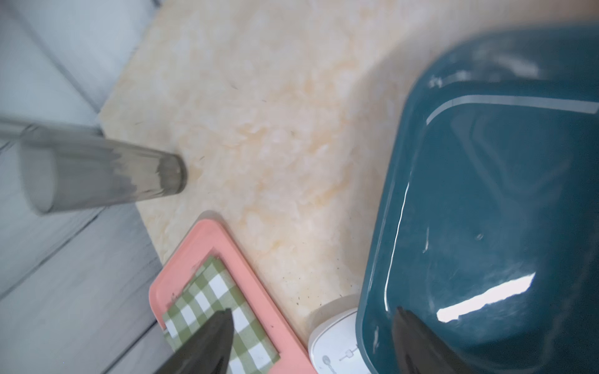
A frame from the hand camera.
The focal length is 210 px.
Moving the pink tray at pixel (206, 240) the least distance sideways to touch a side border, which border, left or right, would it touch?
left
If the camera were level and pointing due north, would the pink tray at pixel (206, 240) be toward the east or west?
west
